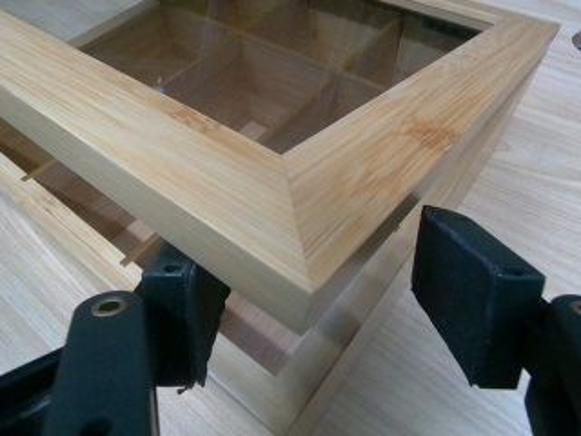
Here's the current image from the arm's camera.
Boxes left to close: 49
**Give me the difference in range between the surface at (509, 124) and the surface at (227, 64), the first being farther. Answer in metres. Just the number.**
0.049

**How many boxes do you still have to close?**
There are 49 boxes left to close.

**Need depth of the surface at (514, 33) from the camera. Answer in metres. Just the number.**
0.193

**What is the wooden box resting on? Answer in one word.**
Table

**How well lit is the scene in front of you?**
Brightly and fairly evenly lit

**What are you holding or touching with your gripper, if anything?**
The gripper's fingers are open around a corner of the wooden lid, but it doesn't clearly have hold of anything.

